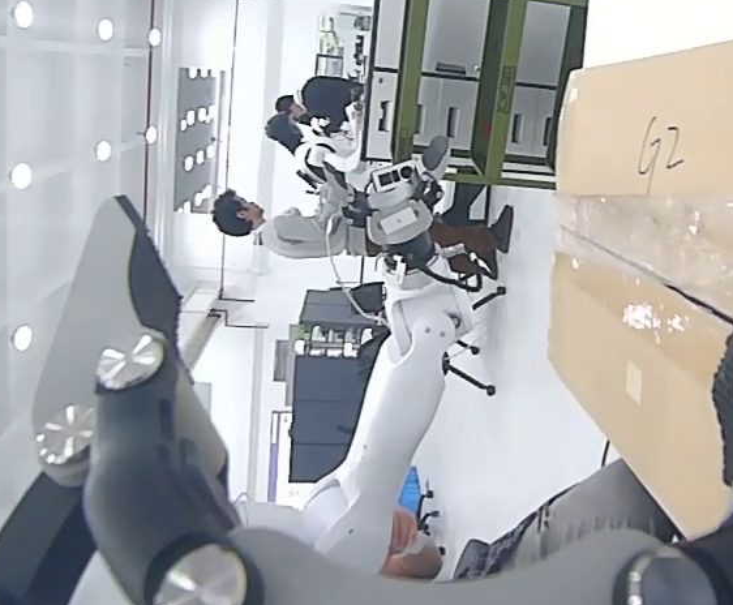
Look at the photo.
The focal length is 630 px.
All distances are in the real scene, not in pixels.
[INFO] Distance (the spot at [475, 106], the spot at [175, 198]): 5.41 m
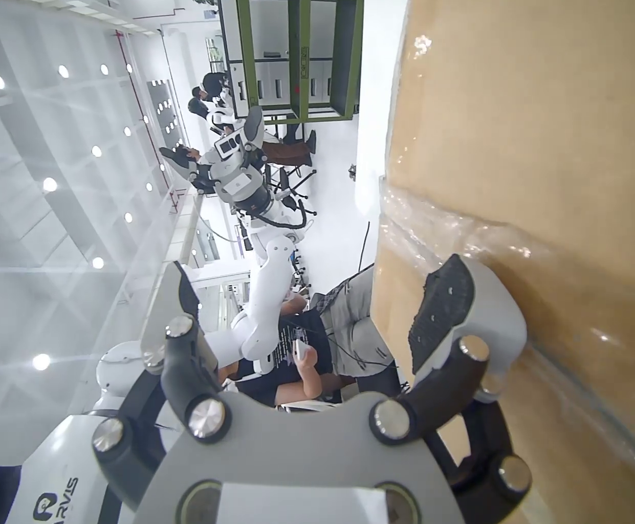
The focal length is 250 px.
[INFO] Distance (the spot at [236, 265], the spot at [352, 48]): 4.88 m
